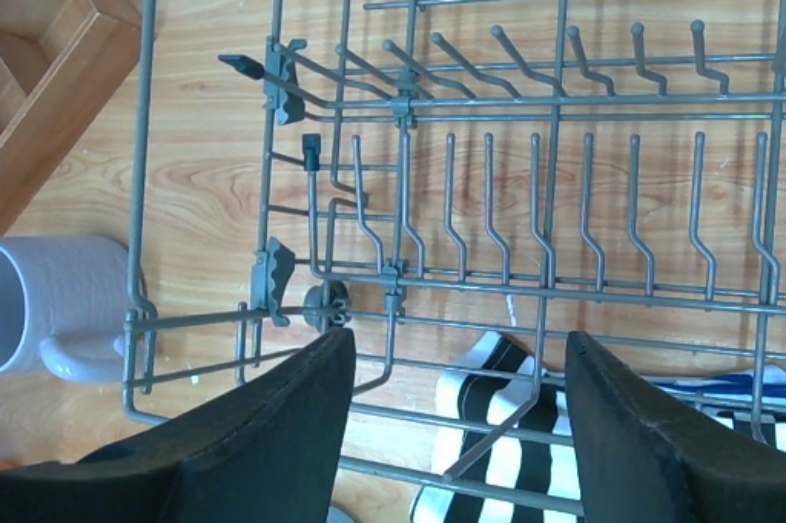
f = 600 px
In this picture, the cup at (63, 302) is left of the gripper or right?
left
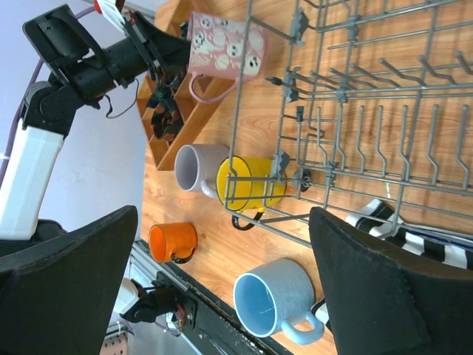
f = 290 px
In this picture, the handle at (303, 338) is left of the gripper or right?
right
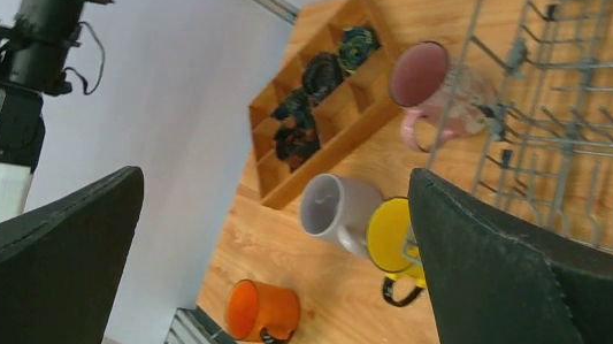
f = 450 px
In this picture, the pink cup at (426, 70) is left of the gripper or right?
right
